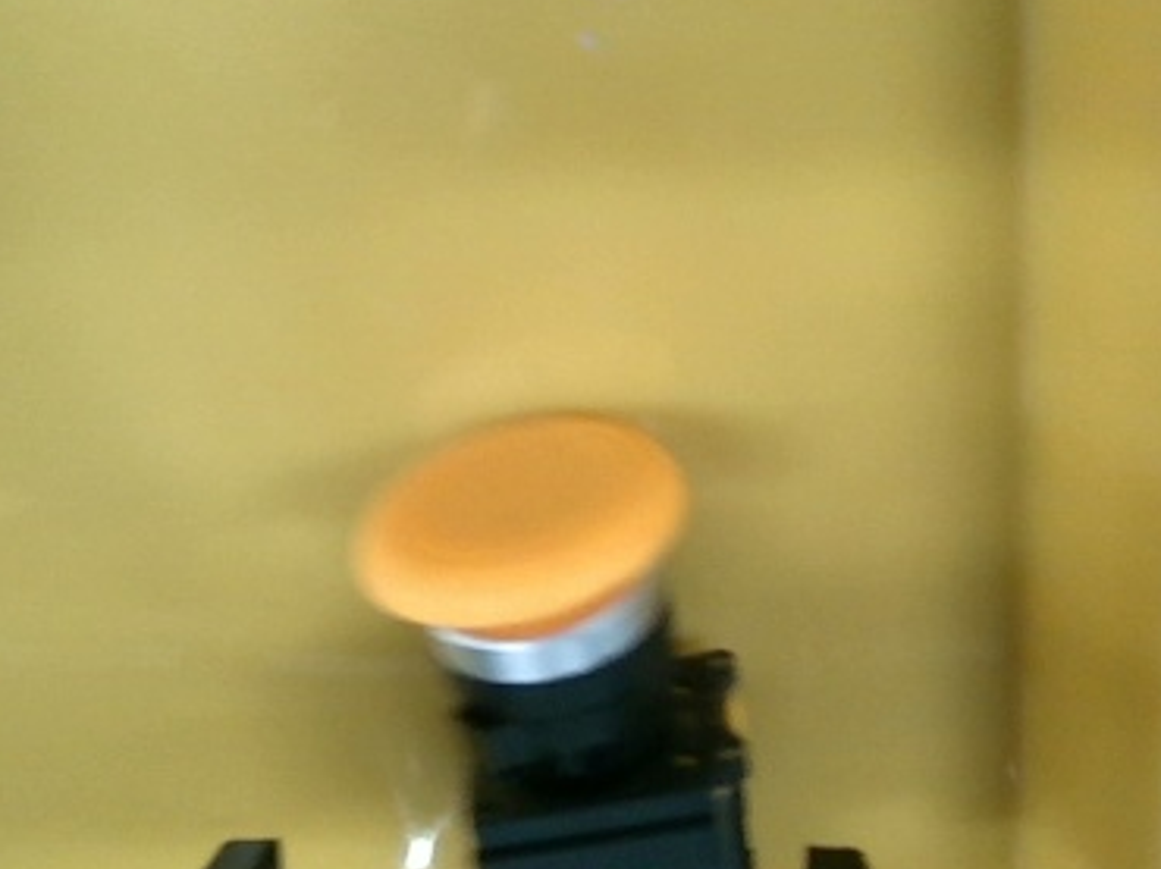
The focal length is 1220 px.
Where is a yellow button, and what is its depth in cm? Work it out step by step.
Position in the image: (538, 516)
Endpoints: (375, 601), (667, 455)
Size in pixels = sqrt((667 - 375)^2 + (601 - 455)^2) = 326 px
True size ≈ 3.9 cm
Distance = focal length * true size / size in pixels = 1220 * 3.9 / 326 = 14.6 cm
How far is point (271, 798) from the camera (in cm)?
18.7
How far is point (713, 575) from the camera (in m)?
0.170
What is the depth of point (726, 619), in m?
0.173
